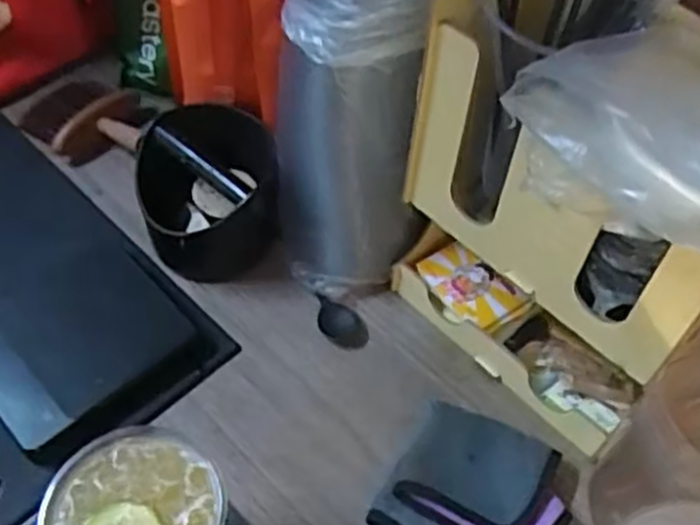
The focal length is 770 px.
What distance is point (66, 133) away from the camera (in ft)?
2.43

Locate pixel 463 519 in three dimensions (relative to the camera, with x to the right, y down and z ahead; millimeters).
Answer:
(78, 177, 532)

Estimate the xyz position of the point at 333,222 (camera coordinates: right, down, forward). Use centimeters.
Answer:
(-1.3, -3.2, 61.6)

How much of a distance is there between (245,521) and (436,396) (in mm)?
171

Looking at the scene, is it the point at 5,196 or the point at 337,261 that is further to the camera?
the point at 5,196

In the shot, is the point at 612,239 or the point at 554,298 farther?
the point at 554,298

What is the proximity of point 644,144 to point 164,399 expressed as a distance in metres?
0.41

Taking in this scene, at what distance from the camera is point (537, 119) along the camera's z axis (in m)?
0.36

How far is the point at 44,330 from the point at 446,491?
33.2 cm

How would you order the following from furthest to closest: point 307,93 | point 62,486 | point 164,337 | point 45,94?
point 45,94 → point 164,337 → point 307,93 → point 62,486

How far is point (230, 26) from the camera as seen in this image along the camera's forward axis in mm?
627

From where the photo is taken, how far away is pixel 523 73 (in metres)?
0.38

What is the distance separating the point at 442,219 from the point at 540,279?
9.2 cm

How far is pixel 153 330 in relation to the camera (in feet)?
2.02

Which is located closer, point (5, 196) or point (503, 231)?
point (503, 231)

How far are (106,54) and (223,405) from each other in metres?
0.41

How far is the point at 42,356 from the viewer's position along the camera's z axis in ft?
1.97

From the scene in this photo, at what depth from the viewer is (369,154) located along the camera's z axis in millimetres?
570

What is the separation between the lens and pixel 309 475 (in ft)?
1.90

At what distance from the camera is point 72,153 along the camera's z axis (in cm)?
74.3

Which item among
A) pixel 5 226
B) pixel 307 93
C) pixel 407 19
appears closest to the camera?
pixel 407 19

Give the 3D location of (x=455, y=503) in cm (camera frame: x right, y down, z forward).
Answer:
(7.4, 16.7, 53.8)

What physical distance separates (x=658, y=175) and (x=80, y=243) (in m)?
0.50
